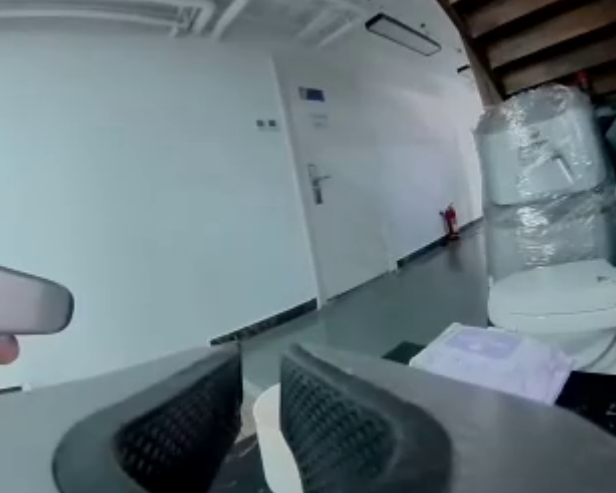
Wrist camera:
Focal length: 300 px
Query: quick q: pixel (43, 23) farther from cam than pixel (394, 175)? Yes or no?
Result: no
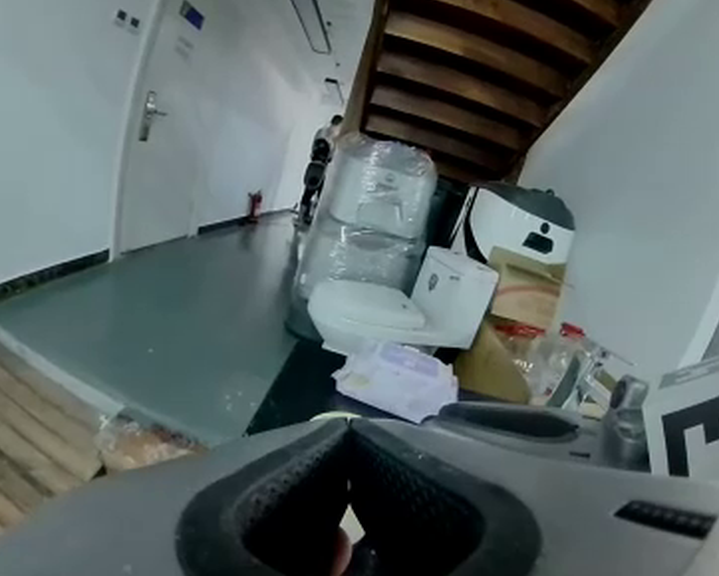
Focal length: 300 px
Query: quick q: pixel (153, 62) farther from cam than pixel (523, 392)? Yes or no?
Result: yes
